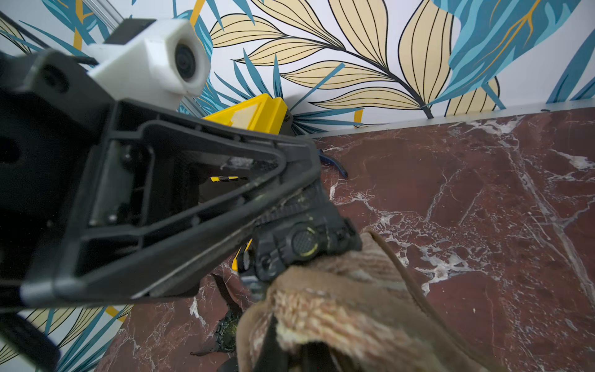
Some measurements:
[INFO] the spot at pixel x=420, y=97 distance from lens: 17 inches
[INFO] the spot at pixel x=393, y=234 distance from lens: 13 inches
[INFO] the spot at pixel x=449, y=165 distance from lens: 14 inches
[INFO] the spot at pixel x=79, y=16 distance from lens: 20 inches
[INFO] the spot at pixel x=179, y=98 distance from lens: 5 inches
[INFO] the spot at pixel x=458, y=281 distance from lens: 11 inches
